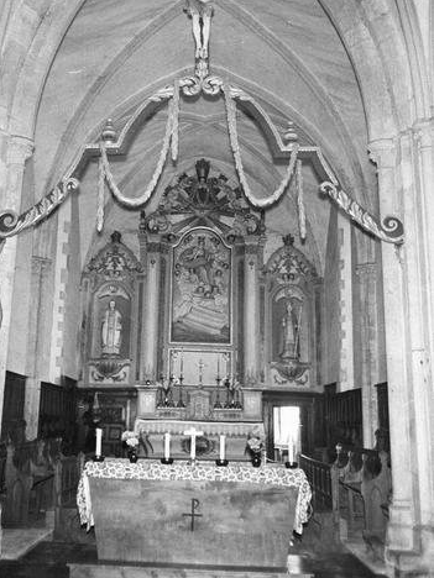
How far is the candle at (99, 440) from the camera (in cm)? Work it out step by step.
Endpoints: (99, 427), (98, 457)
Actual span ~ 29.7 cm
Span in pixels = sqrt((99 - 98)**2 + (457 - 427)**2) = 30 px
Focal length ~ 750 px
Distance = focal length * actual span / span in pixels = 750 * 29.7 / 30 = 742.5 cm
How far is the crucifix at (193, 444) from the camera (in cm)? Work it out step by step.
Endpoints: (200, 431), (192, 460)
Actual span ~ 31.7 cm
Span in pixels = sqrt((200 - 192)**2 + (460 - 431)**2) = 30 px
Distance = focal length * actual span / span in pixels = 750 * 31.7 / 30 = 792.5 cm
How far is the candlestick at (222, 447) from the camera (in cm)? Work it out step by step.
Endpoints: (222, 434), (222, 462)
Actual span ~ 28.3 cm
Span in pixels = 462 - 434 = 28 px
Distance = focal length * actual span / span in pixels = 750 * 28.3 / 28 = 758.0 cm
